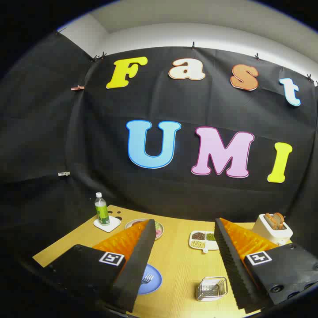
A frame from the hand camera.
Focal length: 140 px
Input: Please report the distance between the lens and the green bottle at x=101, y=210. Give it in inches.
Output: Approx. 27.2 inches.
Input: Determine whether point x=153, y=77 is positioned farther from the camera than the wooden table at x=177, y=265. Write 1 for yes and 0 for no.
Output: 1
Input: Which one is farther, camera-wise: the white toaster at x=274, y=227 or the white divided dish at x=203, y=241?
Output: The white divided dish.
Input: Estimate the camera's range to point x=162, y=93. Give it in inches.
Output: Approx. 31.6 inches.
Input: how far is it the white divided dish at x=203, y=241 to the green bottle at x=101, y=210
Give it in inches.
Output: Approx. 21.6 inches.
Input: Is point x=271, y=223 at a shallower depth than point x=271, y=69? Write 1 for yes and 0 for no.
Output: 1
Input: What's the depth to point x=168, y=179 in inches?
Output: Approx. 33.4 inches.
